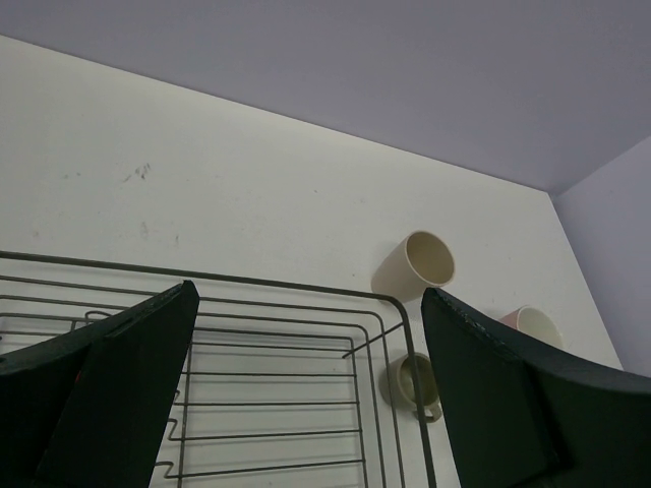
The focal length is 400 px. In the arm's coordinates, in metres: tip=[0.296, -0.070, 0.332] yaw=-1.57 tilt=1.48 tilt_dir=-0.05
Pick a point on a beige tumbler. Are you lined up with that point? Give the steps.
Beige tumbler: at (410, 275)
Going straight down, the gripper lands at: (182, 423)
Gap right in the image: about 0.225 m
Gap up in the image: about 0.175 m
Image right, in the arm's axes = (cos(yaw), sin(yaw)) = (cos(-1.57), sin(-1.57)) = (0.001, -1.000)
Image up, in the arm's axes = (-sin(yaw), cos(yaw)) = (1.000, 0.001)
Move = gap right * image right + gap up * image up = 0.225 * (0.001, -1.000) + 0.175 * (1.000, 0.001) = (0.175, -0.225) m
Goal = tip + move = (0.296, -0.070) + (0.175, -0.225) = (0.471, -0.295) m
Length of the move = sqrt(0.175^2 + (-0.225)^2) = 0.285 m
Lined up (within 0.02 m)? 0.285 >= 0.02, so no
